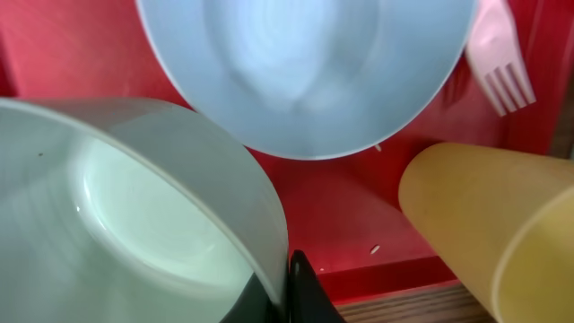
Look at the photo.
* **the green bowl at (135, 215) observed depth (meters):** 0.136
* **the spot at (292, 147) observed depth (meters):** 0.121
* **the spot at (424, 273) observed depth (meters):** 0.199
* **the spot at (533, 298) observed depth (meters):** 0.103
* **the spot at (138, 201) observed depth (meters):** 0.134
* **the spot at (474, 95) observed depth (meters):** 0.173
